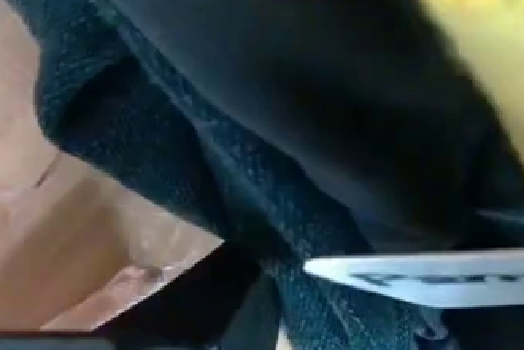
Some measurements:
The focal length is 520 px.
Question: Check whether the cloth at pixel (278, 139) sits less than 20 mm away from the jaw tips.
Answer: No.

